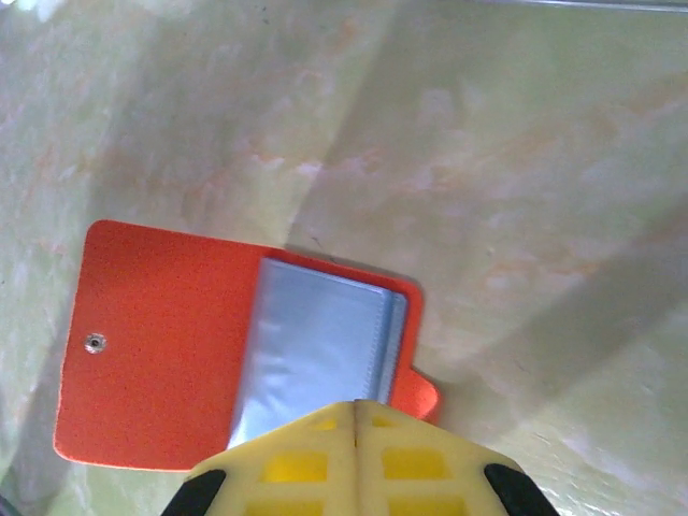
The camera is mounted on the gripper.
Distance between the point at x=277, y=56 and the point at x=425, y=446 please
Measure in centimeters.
Around 18.3 centimeters

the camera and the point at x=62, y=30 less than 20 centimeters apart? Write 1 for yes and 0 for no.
0

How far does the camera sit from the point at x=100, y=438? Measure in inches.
Around 6.6 inches

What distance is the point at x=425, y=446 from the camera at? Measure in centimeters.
Around 7.1 centimeters

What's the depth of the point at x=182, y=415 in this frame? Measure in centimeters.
Around 17.5 centimeters

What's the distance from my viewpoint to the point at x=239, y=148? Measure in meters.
Around 0.207 meters

